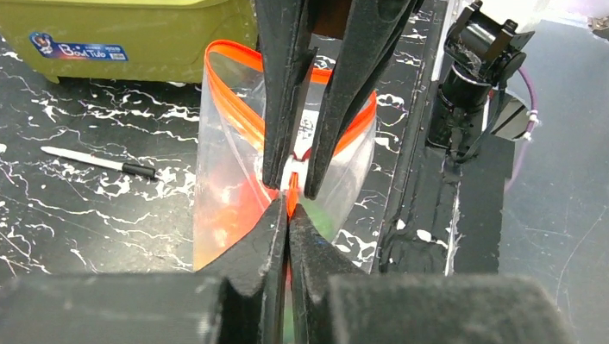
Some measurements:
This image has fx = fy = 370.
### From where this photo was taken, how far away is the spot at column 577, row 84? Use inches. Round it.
23 inches

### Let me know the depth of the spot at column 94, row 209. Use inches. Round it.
17 inches

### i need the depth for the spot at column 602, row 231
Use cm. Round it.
45 centimeters

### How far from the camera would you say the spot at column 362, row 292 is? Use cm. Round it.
3 centimeters

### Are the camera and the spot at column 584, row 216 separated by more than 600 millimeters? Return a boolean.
False

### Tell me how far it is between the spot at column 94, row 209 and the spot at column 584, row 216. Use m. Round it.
0.59 meters

